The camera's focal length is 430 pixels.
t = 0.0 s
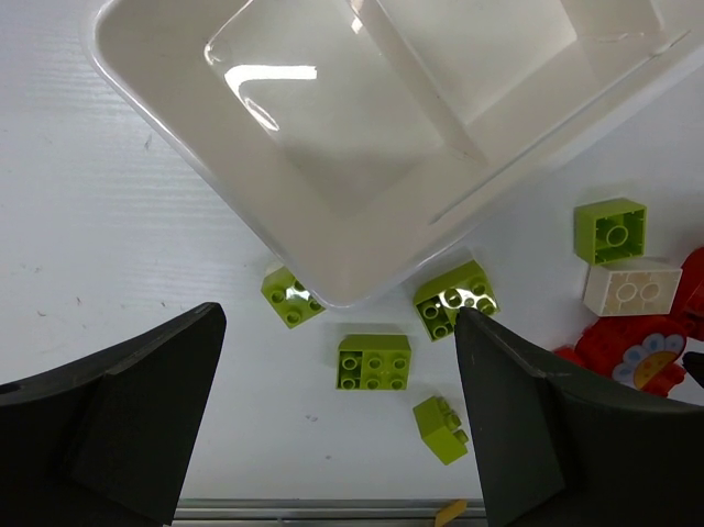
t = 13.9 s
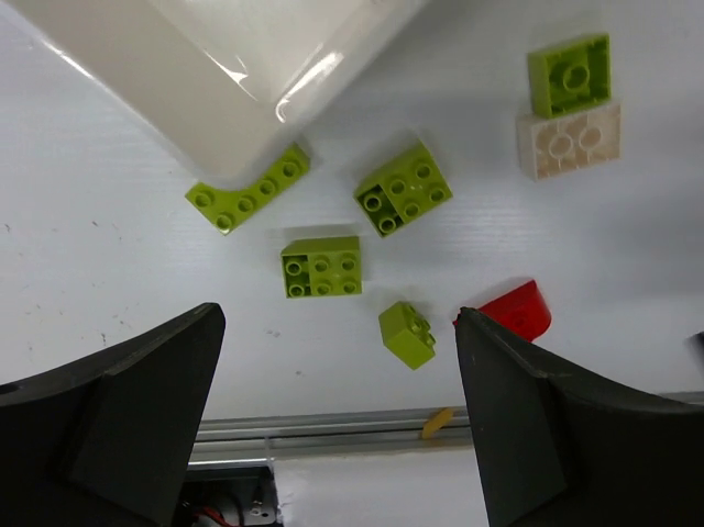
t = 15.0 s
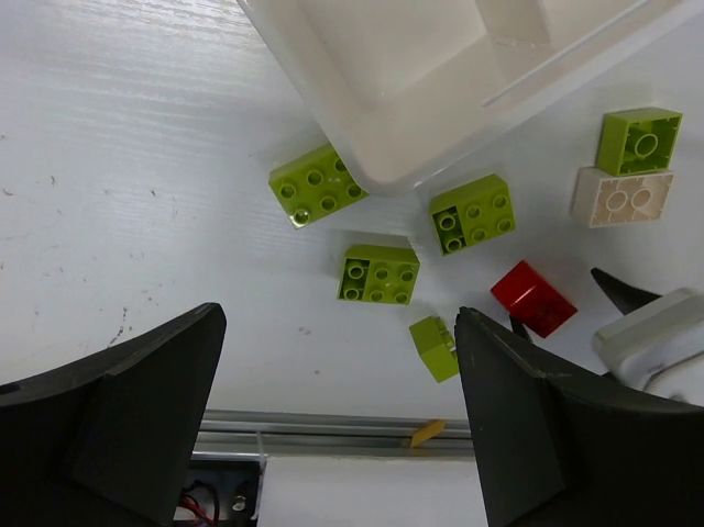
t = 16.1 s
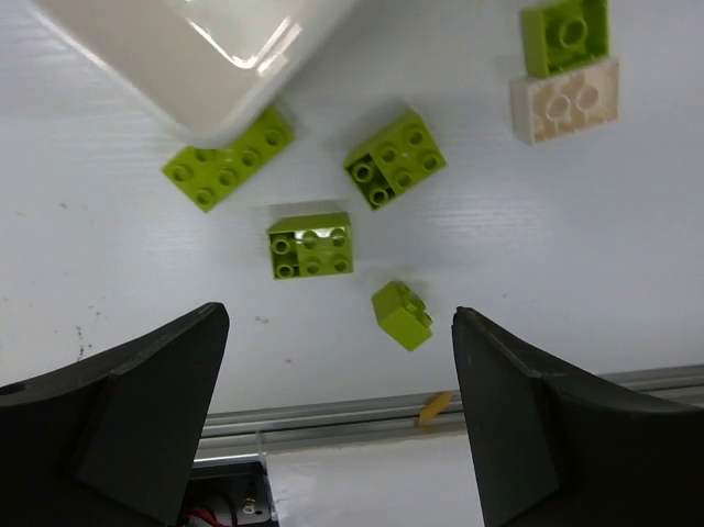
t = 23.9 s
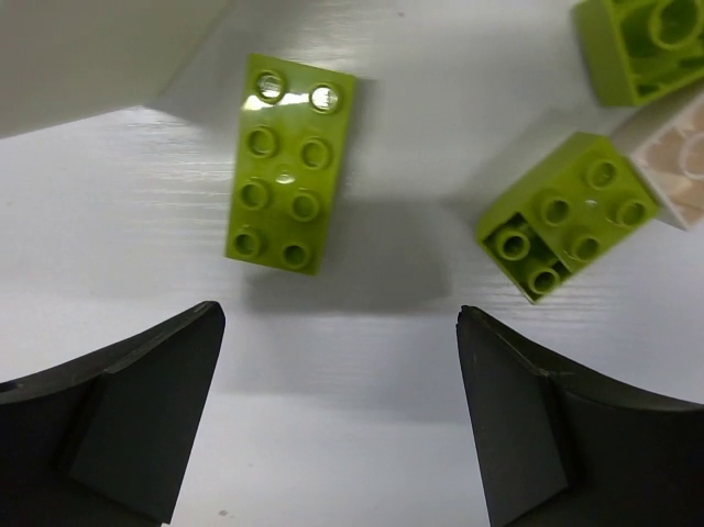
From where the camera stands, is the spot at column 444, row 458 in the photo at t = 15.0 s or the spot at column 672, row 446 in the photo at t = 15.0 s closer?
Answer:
spot at column 672, row 446 in the photo at t = 15.0 s
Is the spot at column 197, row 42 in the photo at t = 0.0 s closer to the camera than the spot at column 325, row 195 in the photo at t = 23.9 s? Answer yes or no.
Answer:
no
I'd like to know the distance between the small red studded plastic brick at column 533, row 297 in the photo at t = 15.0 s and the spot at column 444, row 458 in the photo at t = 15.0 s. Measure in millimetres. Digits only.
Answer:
179
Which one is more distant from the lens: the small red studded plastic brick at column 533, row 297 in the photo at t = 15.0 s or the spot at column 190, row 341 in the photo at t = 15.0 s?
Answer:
small red studded plastic brick at column 533, row 297 in the photo at t = 15.0 s
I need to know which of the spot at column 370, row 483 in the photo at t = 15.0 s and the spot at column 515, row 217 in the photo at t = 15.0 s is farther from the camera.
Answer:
spot at column 370, row 483 in the photo at t = 15.0 s
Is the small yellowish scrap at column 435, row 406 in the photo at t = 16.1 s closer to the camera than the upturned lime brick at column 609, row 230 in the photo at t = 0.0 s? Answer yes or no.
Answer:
no
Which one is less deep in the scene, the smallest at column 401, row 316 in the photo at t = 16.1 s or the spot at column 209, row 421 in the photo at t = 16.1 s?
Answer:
smallest at column 401, row 316 in the photo at t = 16.1 s
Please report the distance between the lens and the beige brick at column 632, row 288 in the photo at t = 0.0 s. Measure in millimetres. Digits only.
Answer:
267
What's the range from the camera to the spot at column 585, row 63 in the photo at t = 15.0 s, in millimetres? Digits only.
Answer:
147
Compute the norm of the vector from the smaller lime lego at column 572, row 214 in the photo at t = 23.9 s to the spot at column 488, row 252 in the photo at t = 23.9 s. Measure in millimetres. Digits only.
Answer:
27
